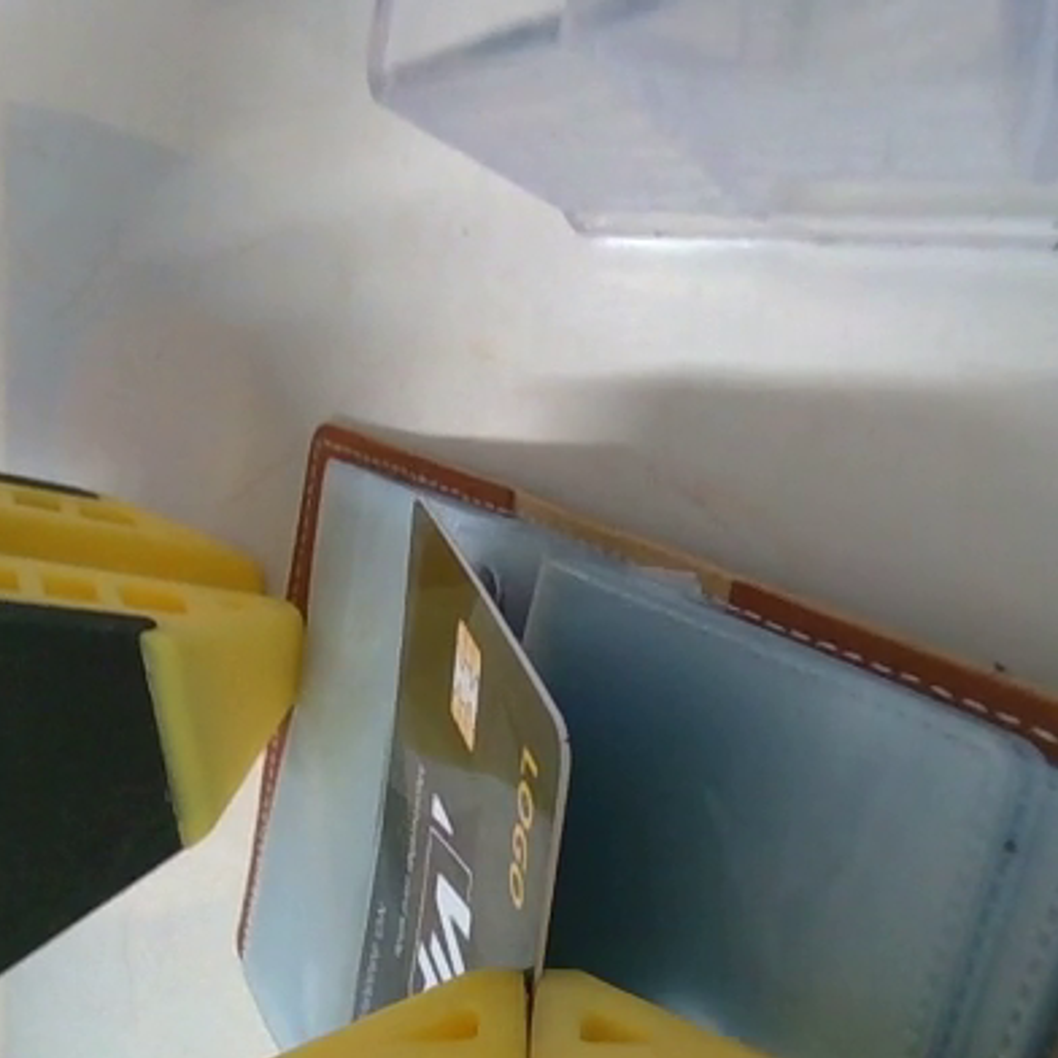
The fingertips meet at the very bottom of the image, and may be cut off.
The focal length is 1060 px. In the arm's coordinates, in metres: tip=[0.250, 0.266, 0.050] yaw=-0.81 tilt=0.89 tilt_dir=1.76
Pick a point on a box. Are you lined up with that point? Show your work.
Box: pixel (794, 112)
Going straight down, the gripper lands at: (627, 992)
Gap right in the image: about 0.002 m
Gap up in the image: about 0.092 m
Image right, in the arm's axes = (cos(yaw), sin(yaw)) = (cos(-0.81), sin(-0.81)) = (0.689, -0.724)
Image up, in the arm's axes = (-sin(yaw), cos(yaw)) = (0.724, 0.689)
Move = gap right * image right + gap up * image up = 0.002 * (0.689, -0.724) + 0.092 * (0.724, 0.689) = (0.068, 0.062) m
Goal = tip + move = (0.250, 0.266) + (0.068, 0.062) = (0.318, 0.328) m
Length of the move = sqrt(0.068^2 + 0.062^2) = 0.092 m
Lined up (within 0.02 m)? 0.092 >= 0.02, so no
